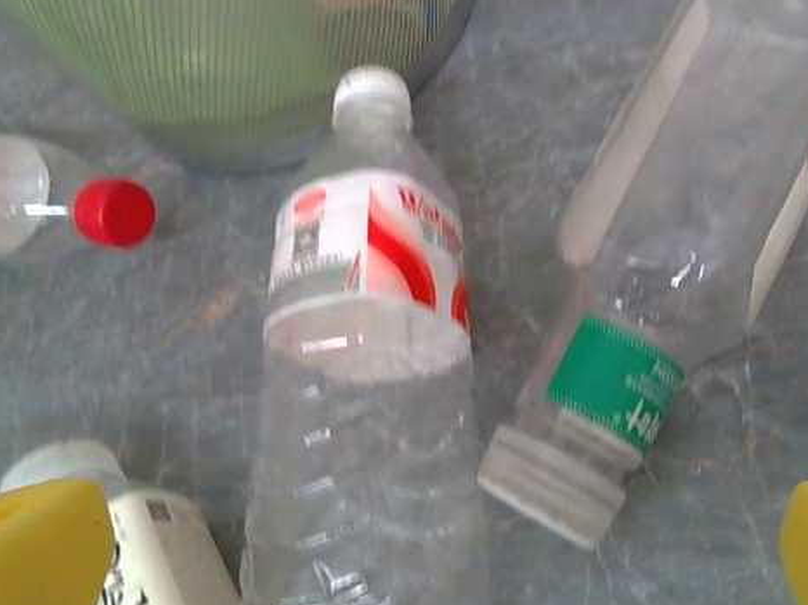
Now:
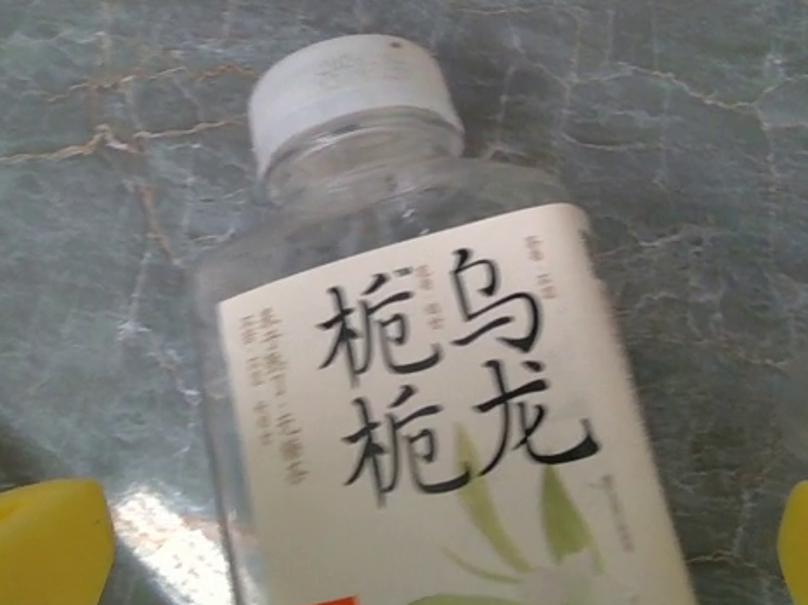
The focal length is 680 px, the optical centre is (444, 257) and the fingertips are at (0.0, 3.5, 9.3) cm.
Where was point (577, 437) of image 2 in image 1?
[138, 599]
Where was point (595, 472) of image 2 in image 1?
out of view
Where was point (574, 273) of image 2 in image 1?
[134, 524]
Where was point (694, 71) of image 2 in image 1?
[251, 387]
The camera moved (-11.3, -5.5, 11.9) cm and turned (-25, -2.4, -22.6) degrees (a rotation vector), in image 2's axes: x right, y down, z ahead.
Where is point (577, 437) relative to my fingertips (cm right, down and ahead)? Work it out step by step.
Match in image 1: (138, 599)
Lens distortion: small
Without the rotation = (138, 599) rotated by (25, 2.4, 22.6) degrees = (150, 160)
Shift in x = 150 - 577 = -427 px
Pixels from centre = 150 - 444 = -294 px
Depth = (focal length · move right - pixels from centre · move ahead) / shift = (680 · (-11.3) - (-294) · 11.9) / (-427) = (-7684 - (-3498.6)) / (-427) = -4185.4 / (-427) = 9.8 cm
Right of the camera = (x - centre x) · depth / focal length = (577 - 444) · 9.8 / 680 = 1.9 cm
Down from the camera = (y - centre y) · depth / focal length = (437 - 257) · 9.8 / 680 = 2.6 cm
Offset = (right, down, depth) - fingertips = (1.9, 2.6, 9.8) - (0.0, 3.5, 9.3) = (1.9, -0.9, 0.5) cm
If I closed now, would that point be between the fingertips? maybe
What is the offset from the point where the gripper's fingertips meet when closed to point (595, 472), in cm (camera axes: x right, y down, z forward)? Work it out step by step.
Match in image 1: out of view, so can't triangulate
Depth ≈ 9.5 cm
Right of the camera = (x - centre x) · depth / focal length = (595 - 444) · 9.5 / 680 = 2.1 cm
Down from the camera = (y - centre y) · depth / focal length = (472 - 257) · 9.5 / 680 = 3.0 cm
Offset = (right, down, depth) - fingertips = (2.1, 3.0, 9.5) - (0.0, 3.5, 9.3) = (2.1, -0.5, 0.2) cm
If I closed now, would that point be between the fingertips? maybe
